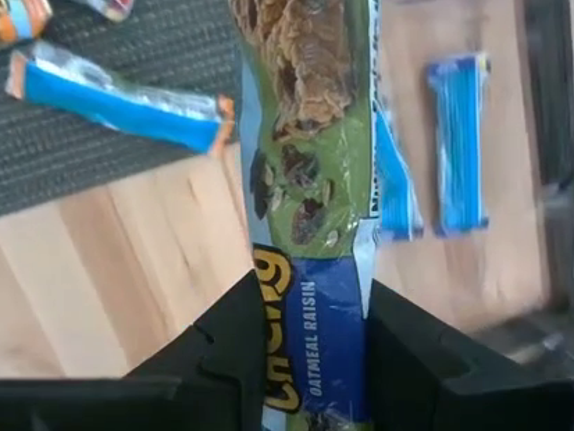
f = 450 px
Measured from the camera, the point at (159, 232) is 12.3 in away.
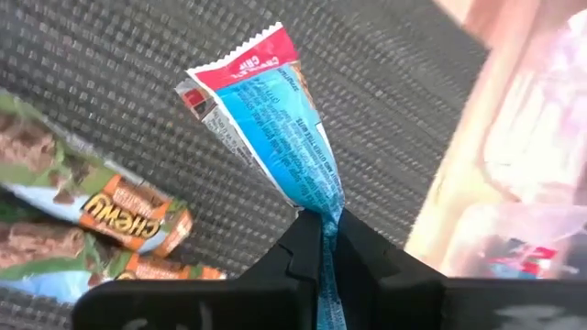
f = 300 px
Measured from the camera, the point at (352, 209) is 8.2 in away.
